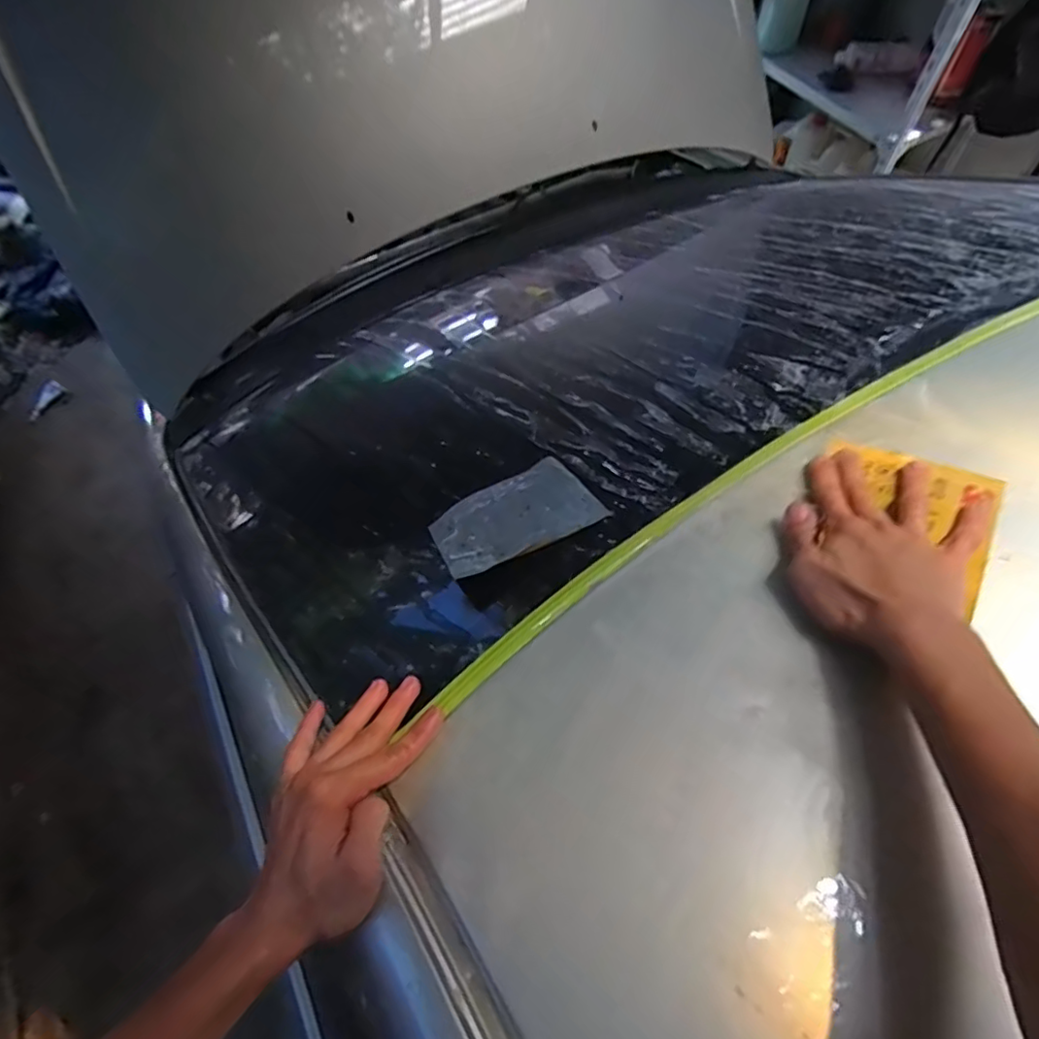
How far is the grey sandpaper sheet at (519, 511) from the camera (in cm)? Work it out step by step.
Edges: (440, 554), (583, 484)
True span ≈ 14.4 cm
Apparent span = sqrt((583 - 440)^2 + (554 - 484)^2) = 159 px
Focal length ≈ 590 px
Distance = focal length * true span / apparent span = 590 * 14.4 / 159 = 53.4 cm
